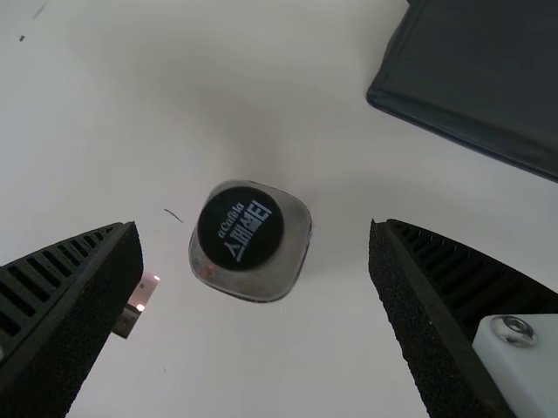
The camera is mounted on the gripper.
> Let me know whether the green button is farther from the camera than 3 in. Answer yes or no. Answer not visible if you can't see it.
not visible
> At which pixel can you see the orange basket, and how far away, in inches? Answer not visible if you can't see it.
not visible
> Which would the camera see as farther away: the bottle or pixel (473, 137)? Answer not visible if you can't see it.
Probably pixel (473, 137).
